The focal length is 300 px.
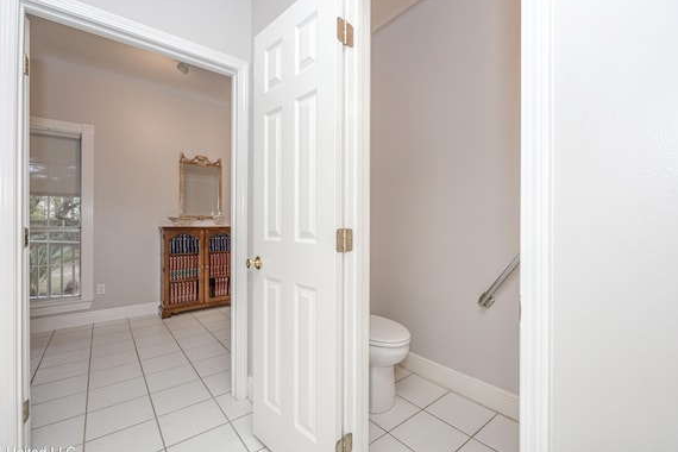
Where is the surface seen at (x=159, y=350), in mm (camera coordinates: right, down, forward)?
(-1585, 1106, 2742)

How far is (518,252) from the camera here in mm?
1652

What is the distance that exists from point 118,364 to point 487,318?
9.22 feet

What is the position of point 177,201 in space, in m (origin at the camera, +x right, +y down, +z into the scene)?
(-2.09, -0.32, 3.98)

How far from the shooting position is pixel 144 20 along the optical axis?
1670 millimetres

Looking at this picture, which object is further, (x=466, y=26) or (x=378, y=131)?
(x=378, y=131)

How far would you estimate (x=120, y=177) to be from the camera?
358 centimetres

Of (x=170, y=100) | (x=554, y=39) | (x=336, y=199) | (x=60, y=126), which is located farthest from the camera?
(x=170, y=100)

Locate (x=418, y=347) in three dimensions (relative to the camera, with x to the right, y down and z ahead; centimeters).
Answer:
(60, 91, 221)

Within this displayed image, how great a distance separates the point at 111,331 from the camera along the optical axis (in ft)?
10.5

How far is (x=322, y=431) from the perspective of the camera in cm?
118

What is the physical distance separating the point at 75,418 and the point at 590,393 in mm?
2497

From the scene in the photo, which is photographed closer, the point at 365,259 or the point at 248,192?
the point at 365,259

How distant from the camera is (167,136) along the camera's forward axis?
3.86 metres

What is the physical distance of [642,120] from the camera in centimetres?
54

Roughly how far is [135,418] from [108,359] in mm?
1037

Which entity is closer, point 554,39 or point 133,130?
point 554,39

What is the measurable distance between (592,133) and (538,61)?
0.72 ft

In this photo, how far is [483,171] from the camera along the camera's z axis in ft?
5.95

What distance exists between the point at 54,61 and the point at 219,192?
206 cm

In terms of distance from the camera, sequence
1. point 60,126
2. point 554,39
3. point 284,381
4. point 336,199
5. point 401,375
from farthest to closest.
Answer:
point 60,126 > point 401,375 > point 284,381 > point 336,199 > point 554,39

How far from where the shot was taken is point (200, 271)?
3838mm

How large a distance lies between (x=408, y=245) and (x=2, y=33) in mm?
2439
